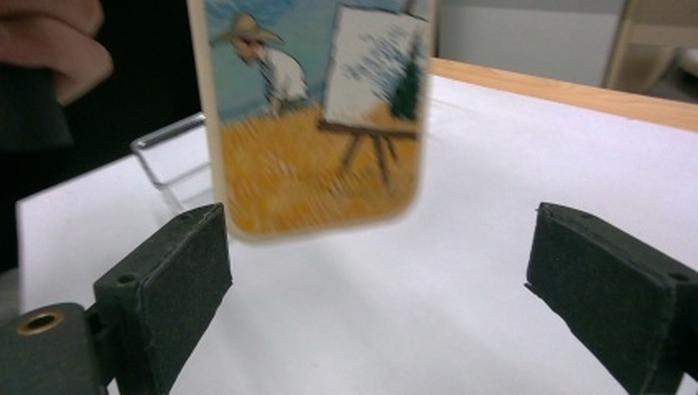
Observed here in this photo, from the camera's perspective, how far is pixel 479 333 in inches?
7.91

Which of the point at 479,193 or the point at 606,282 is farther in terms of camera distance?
the point at 479,193

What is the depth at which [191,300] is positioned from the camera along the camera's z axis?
75 mm

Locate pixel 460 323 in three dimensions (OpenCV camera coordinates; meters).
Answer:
(0.065, 0.073, 0.207)

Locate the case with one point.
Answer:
[318, 116]

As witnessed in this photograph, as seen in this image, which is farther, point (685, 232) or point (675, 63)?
point (675, 63)

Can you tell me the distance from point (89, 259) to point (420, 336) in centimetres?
28.4

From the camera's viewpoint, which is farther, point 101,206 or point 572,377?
point 101,206

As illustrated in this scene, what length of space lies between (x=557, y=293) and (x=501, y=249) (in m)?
0.171

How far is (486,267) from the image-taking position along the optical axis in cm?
23.4

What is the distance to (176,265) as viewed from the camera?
0.069 metres

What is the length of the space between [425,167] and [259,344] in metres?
0.205

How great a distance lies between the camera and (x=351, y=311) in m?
0.227

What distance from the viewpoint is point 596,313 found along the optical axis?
7.1 centimetres

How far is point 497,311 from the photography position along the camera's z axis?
20.9 centimetres

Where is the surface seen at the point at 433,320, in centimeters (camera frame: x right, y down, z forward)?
(5.1, 7.3, 21.2)

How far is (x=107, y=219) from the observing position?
1.142ft

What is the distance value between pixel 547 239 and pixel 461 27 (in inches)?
68.17
